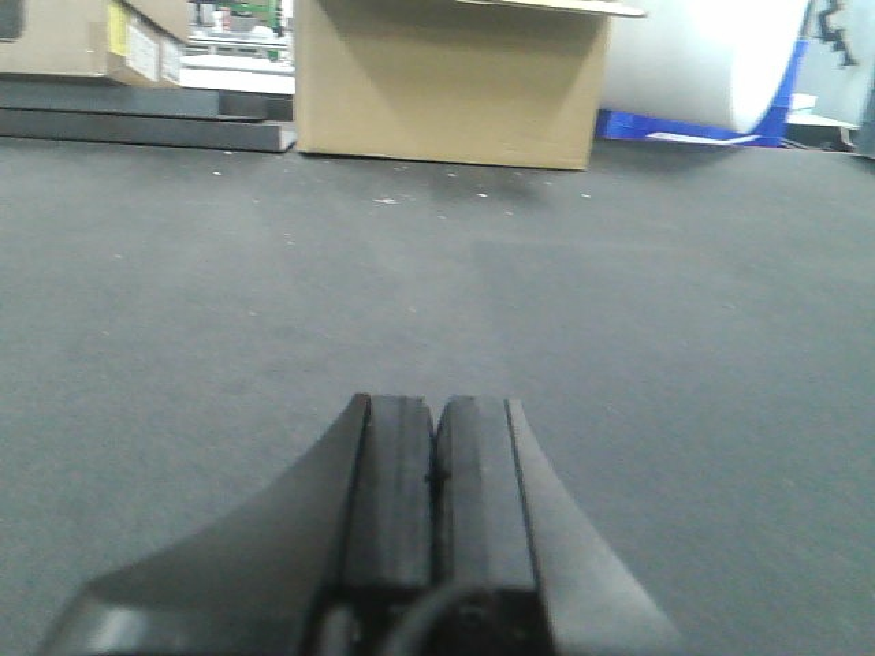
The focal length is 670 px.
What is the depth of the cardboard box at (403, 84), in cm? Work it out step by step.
Actual size ≈ 43.9 cm
Endpoints: (297, 84), (600, 84)
Size in pixels = 600 - 297 = 303 px
Distance = focal length * actual size / size in pixels = 670 * 43.9 / 303 = 97.1 cm
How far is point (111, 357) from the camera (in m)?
0.412
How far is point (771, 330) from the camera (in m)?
0.529
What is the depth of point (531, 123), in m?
1.004
